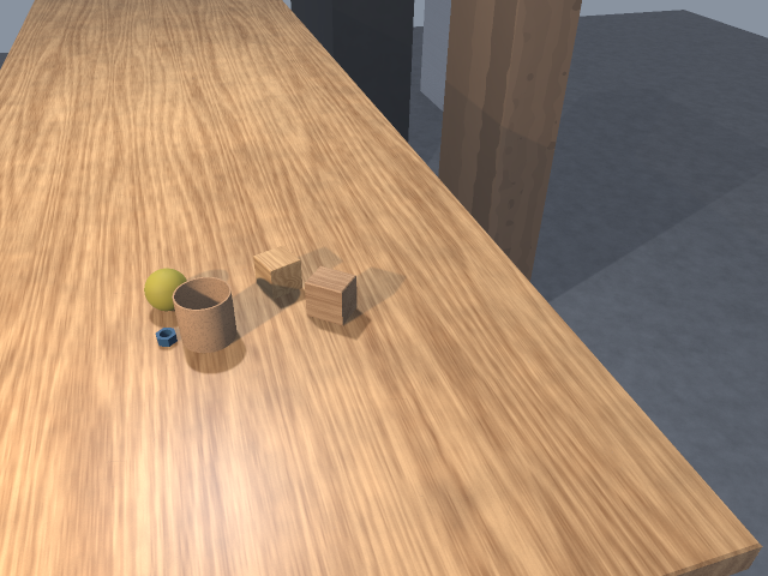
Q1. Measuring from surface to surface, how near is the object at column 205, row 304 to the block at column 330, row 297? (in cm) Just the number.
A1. 6.5

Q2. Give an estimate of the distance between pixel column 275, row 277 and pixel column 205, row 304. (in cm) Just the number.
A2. 6.9

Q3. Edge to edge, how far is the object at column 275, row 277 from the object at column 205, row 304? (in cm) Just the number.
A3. 4.9

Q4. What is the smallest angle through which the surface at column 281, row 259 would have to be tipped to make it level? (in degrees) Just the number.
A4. 1

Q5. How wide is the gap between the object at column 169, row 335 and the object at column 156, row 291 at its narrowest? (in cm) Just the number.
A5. 2.3

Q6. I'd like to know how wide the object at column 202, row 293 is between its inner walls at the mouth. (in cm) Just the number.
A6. 4.6

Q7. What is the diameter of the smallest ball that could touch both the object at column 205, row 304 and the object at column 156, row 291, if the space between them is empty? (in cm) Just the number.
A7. 1.7

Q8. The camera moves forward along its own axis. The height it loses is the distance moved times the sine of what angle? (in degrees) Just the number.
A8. 36

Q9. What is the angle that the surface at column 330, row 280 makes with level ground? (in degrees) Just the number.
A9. 0

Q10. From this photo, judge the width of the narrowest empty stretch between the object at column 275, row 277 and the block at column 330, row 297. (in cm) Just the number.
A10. 2.7

